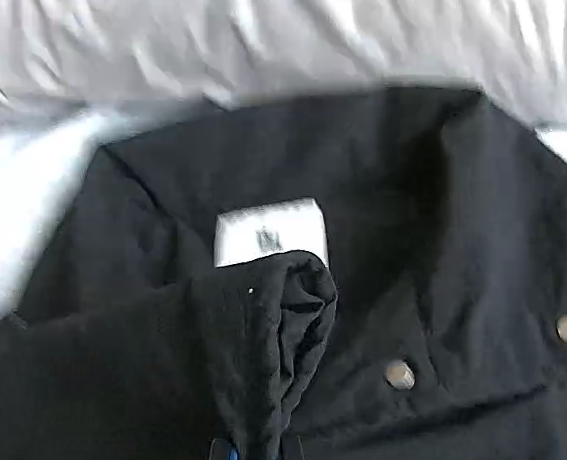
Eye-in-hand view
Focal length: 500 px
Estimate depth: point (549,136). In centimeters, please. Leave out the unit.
27.8
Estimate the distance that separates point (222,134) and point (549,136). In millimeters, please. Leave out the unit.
201
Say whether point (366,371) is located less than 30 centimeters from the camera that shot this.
Yes.
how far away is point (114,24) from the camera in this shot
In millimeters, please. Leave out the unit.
366
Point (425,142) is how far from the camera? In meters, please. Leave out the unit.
0.256
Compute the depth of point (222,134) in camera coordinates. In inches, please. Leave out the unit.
11.7
